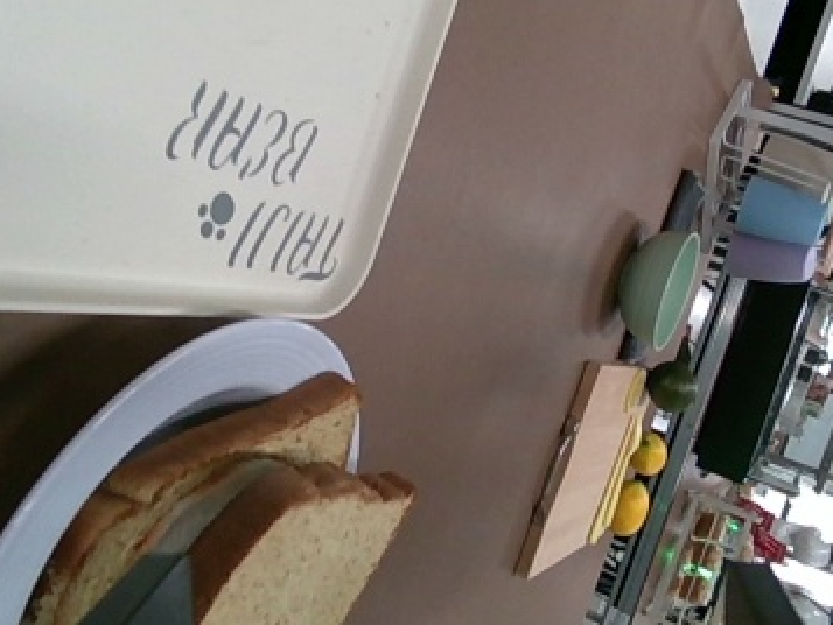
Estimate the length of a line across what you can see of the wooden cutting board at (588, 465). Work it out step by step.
Physical size ≈ 23.8 cm
Edge pixels: (555, 562), (625, 364)
Size in the image = √((625 − 555)² + (562 − 364)²) = 210 px
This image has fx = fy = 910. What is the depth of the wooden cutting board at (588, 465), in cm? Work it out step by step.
Depth = focal length × physical size ÷ size in the image = 910 × 23.8 ÷ 210 = 103.1 cm
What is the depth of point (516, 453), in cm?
81.0
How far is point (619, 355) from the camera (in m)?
1.06
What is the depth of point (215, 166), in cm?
34.1
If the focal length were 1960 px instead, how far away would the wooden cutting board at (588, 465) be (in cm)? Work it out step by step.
Depth = focal length × physical size ÷ size in the image = 1960 × 23.8 ÷ 210 = 222.1 cm
